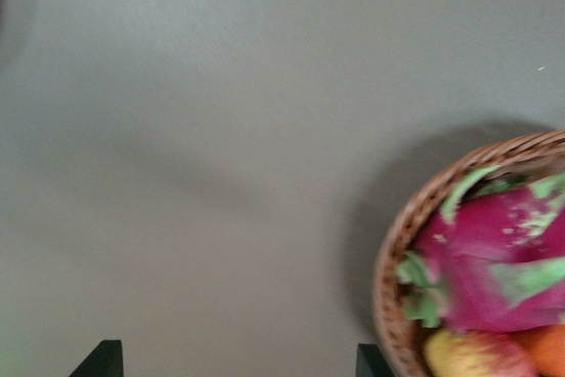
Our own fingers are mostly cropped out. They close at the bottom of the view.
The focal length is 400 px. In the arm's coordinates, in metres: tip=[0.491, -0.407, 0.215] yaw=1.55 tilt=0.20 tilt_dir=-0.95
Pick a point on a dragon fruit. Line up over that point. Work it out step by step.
Dragon fruit: pixel (497, 262)
Going straight down, the gripper lands at: (291, 234)
Gap right in the image ~ 0.138 m
Gap up in the image ~ 0.015 m, after correcting for the viewing angle (in raw pixels, the point is below the landing spot)
Image right, in the arm's axes = (cos(yaw), sin(yaw)) = (cos(1.55), sin(1.55)) = (0.021, 1.000)
Image up, in the arm's axes = (-sin(yaw), cos(yaw)) = (-1.000, 0.021)
Move = gap right * image right + gap up * image up = 0.138 * (0.021, 1.000) + 0.015 * (-1.000, 0.021) = (-0.012, 0.138) m
Target = tip + move = (0.491, -0.407) + (-0.012, 0.138) = (0.479, -0.269) m
Distance to move = sqrt((-0.012)**2 + 0.138**2) = 0.139 m
Lined up before moving (within 0.02 m)? 0.139 >= 0.02, so no
